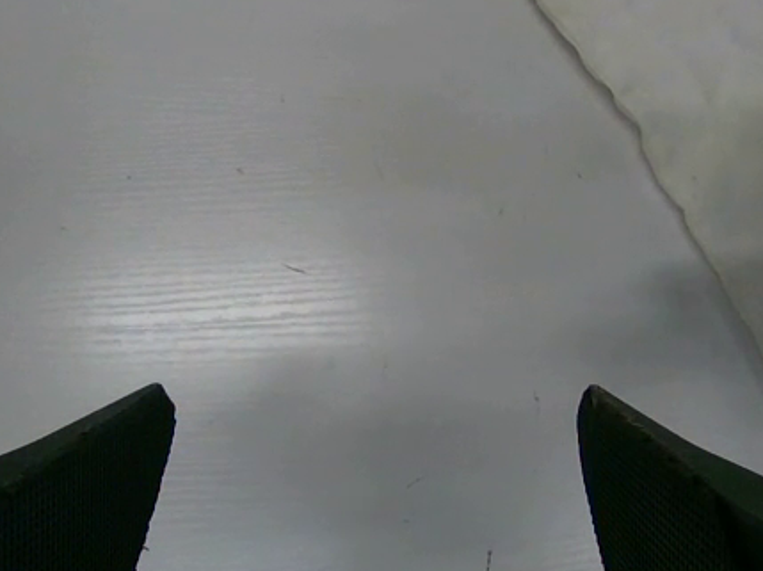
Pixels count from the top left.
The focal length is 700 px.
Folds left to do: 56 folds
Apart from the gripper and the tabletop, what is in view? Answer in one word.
Cloth

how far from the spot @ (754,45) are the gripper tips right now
38.4 cm

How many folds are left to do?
56 folds

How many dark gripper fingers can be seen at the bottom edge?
Two fingers

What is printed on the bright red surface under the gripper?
The surface is a pale greyish white, not bright red, and no print can be seen on it.

